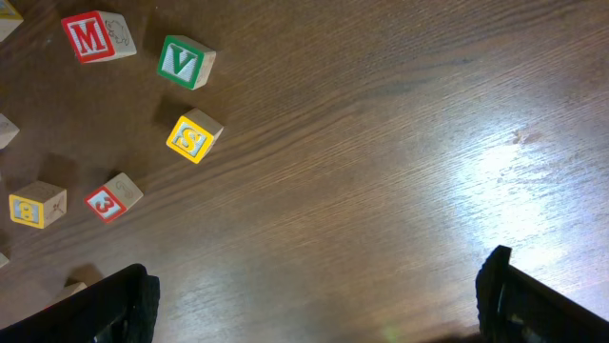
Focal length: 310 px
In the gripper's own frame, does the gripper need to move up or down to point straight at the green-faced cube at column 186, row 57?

up

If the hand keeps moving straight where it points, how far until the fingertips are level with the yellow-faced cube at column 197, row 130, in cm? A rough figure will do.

17

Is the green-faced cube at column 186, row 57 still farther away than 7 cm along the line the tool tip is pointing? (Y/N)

Y

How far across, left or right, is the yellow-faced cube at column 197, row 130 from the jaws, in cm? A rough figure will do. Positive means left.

8

